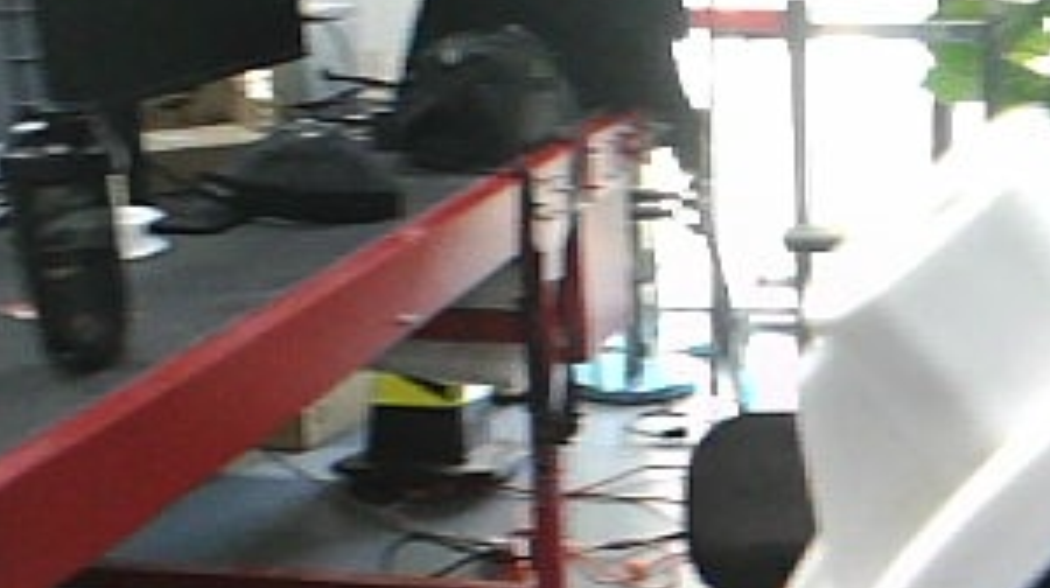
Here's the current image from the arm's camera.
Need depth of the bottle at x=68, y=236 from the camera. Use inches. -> About 55.0 in
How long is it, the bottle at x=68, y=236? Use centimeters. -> About 21.8 cm
